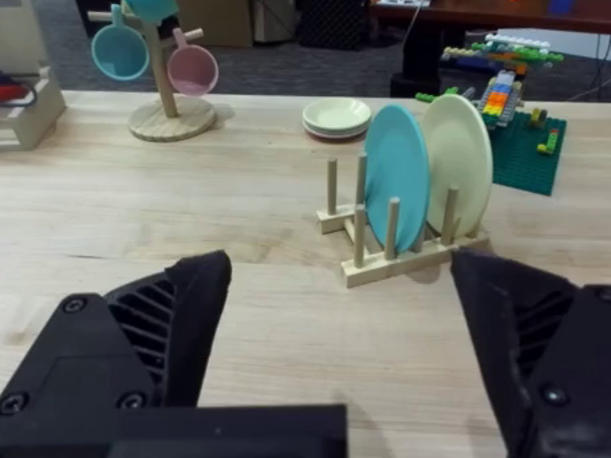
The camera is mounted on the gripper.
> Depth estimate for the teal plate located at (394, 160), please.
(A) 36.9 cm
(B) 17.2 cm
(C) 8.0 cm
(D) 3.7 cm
A
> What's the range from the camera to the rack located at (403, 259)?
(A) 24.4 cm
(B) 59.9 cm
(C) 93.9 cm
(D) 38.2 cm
D
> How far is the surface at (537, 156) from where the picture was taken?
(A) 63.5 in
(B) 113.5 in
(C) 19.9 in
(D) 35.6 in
C
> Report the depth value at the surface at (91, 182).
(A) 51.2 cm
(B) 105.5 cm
A
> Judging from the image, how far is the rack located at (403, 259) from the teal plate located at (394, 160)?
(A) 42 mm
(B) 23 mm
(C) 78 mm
C
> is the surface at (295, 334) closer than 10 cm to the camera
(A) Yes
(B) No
B
